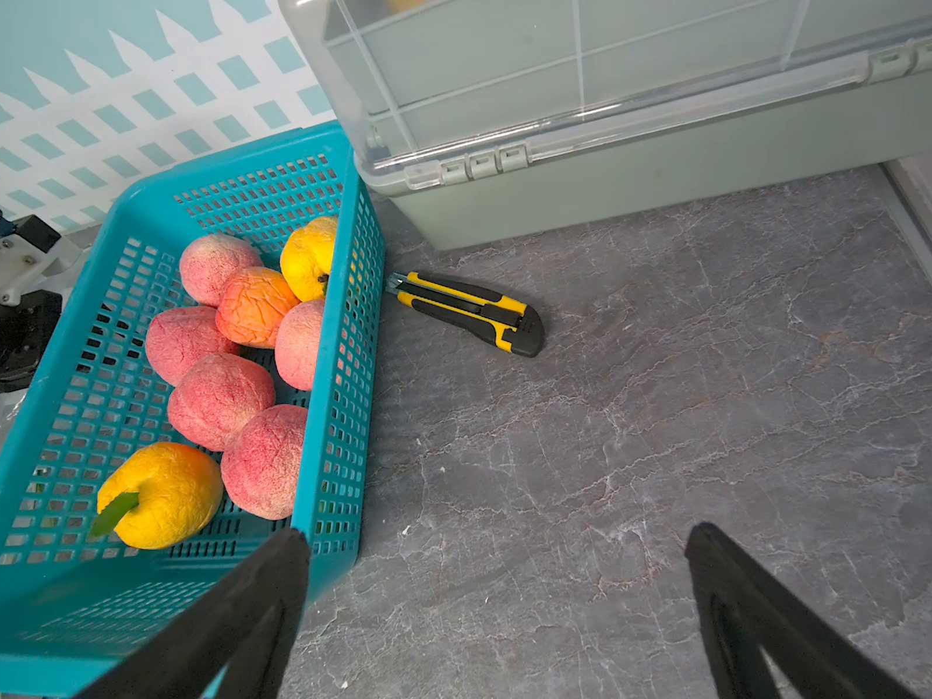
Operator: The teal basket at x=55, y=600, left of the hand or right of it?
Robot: left
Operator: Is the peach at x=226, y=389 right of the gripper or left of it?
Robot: For the peach at x=226, y=389, it's left.
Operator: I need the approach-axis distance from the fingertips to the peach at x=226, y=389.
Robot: About 19.0 cm along the axis.
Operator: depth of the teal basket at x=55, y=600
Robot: About 26.9 cm.
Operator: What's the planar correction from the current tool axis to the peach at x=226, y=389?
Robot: Aligning the claw with the peach at x=226, y=389 in the gripper's frame takes 21.0 cm left and 8.0 cm down.
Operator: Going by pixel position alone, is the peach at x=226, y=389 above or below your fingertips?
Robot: In the photo, the peach at x=226, y=389 is above the fingertips.
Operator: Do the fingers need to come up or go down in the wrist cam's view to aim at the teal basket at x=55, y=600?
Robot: Go down to aim at the teal basket at x=55, y=600.
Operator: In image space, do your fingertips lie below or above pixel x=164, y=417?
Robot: The fingertips appear below pixel x=164, y=417 in the photo.
